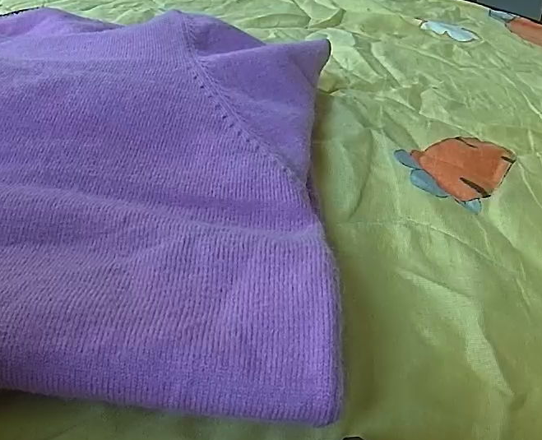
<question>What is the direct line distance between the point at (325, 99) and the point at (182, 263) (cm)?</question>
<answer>19.1</answer>
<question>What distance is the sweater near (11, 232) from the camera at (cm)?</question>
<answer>17.7</answer>
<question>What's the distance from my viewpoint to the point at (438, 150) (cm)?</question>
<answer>30.9</answer>
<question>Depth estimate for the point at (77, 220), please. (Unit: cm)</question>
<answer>18.3</answer>
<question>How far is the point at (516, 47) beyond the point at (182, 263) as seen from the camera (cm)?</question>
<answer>39.2</answer>
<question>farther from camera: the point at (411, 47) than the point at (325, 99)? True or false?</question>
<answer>true</answer>
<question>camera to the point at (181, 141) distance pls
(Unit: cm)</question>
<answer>23.1</answer>
